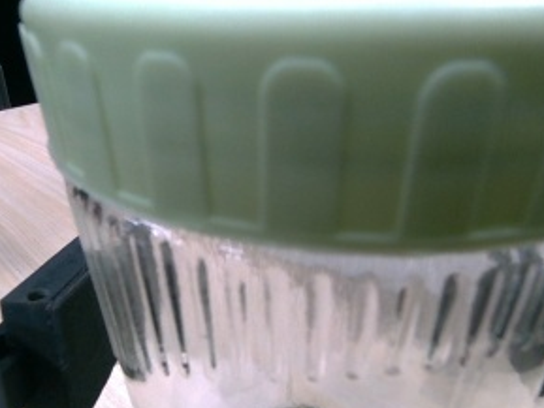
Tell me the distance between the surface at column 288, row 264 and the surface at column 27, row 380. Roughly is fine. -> Roughly 51 mm.
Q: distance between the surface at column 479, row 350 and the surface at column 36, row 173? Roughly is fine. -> Looks like 350 mm.
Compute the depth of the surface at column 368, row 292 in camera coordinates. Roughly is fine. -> That's 46 mm.
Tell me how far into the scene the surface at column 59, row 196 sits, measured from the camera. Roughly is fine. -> The surface at column 59, row 196 sits about 295 mm away.
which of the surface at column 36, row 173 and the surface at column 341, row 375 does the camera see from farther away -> I think the surface at column 36, row 173.
